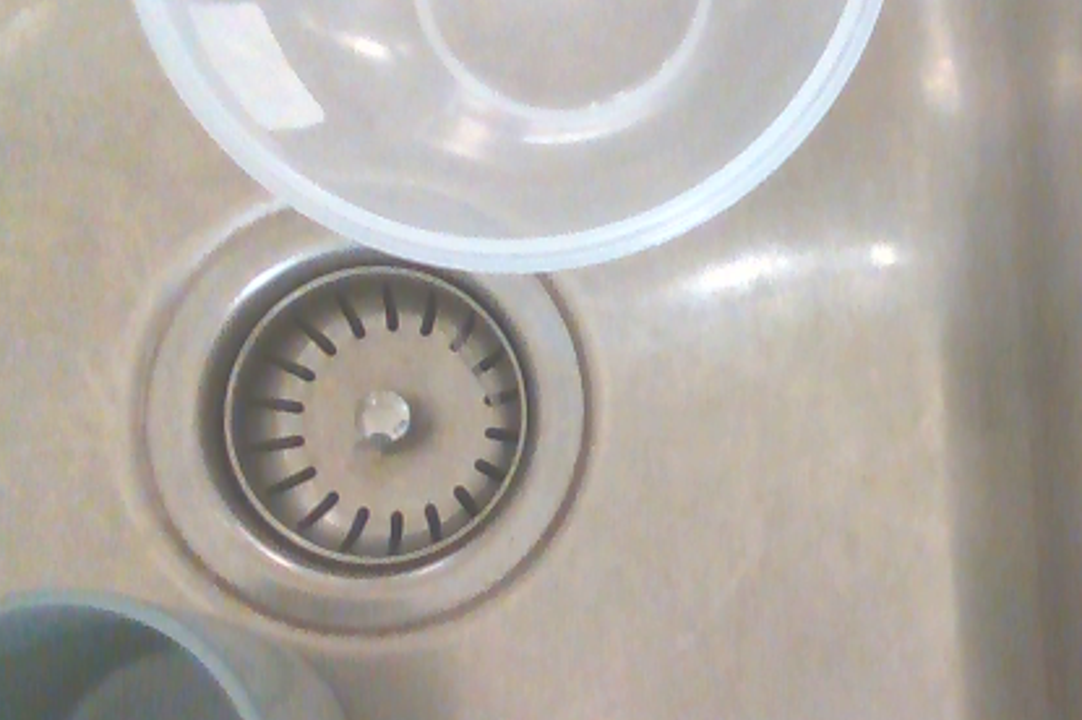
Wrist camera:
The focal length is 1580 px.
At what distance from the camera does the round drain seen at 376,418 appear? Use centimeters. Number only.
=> 41
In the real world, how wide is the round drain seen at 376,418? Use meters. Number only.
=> 0.08
